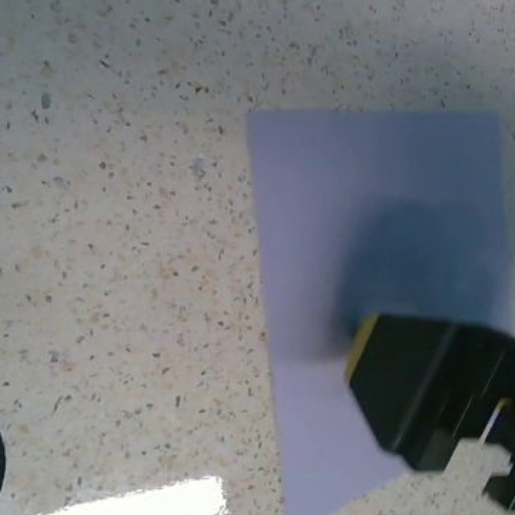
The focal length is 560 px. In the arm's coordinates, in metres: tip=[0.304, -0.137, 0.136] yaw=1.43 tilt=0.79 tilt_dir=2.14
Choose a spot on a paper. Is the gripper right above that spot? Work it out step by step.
Paper: at (380, 208)
Where the gripper would land: (49, 338)
Offset right in the image ≈ 0.167 m
Offset up in the image ≈ 0.051 m
Image right, in the arm's axes = (cos(yaw), sin(yaw)) = (cos(1.43), sin(1.43)) = (0.140, 0.990)
Image up, in the arm's axes = (-sin(yaw), cos(yaw)) = (-0.990, 0.140)
Move = offset right × image right + offset up × image up = 0.167 × (0.140, 0.990) + 0.051 × (-0.990, 0.140) = (-0.027, 0.172) m
Target = tip + move = (0.304, -0.137) + (-0.027, 0.172) = (0.277, 0.035) m
Distance to move = √((-0.027)² + 0.172²) = 0.174 m
Lined up (within 0.02 m)? 0.174 ≥ 0.02, so no
